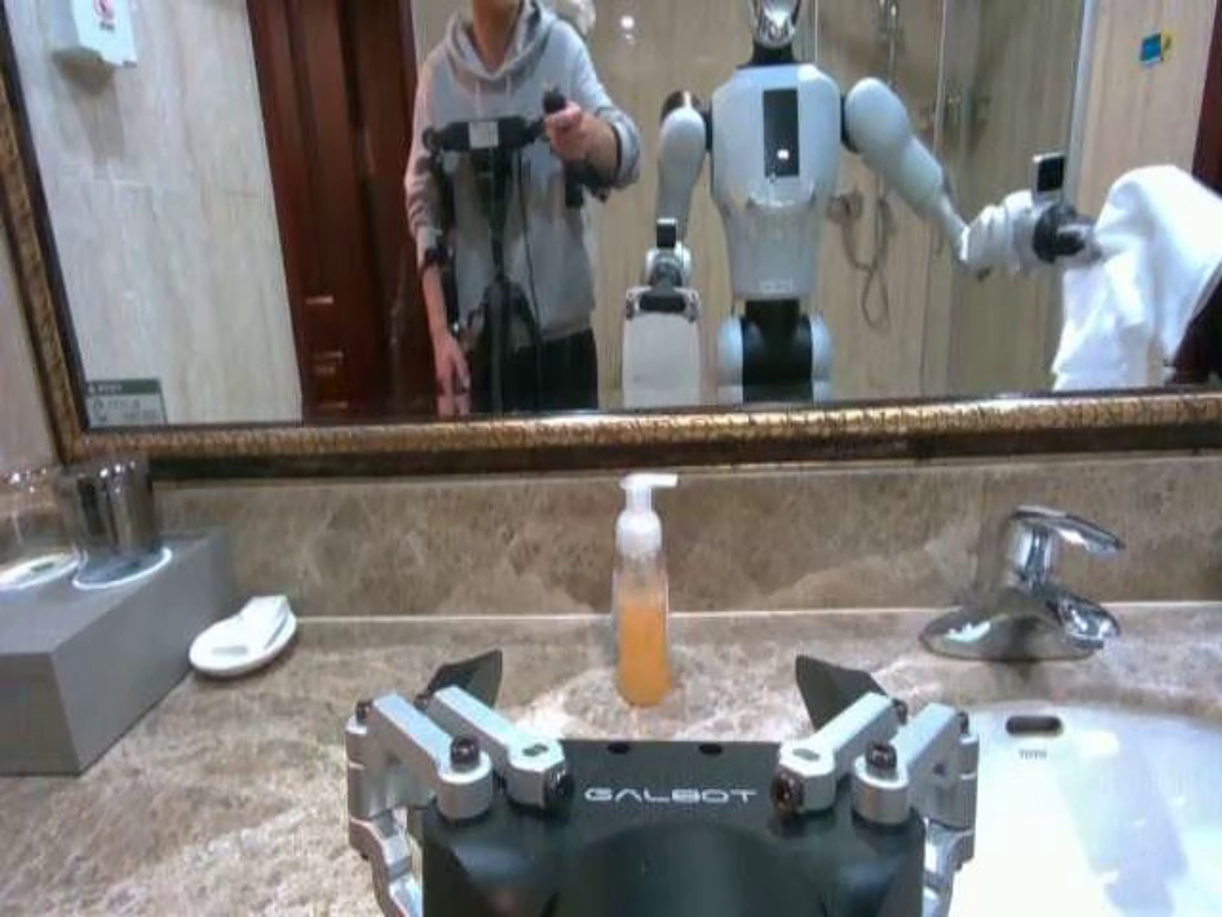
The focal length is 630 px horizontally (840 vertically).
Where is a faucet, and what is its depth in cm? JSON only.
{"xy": [1024, 619], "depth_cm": 50.7}
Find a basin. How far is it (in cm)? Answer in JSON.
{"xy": [1100, 797], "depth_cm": 39.8}
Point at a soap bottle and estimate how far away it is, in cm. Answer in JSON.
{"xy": [638, 591], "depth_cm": 49.3}
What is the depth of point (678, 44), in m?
2.526
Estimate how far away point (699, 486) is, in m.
0.581
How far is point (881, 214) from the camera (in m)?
2.427
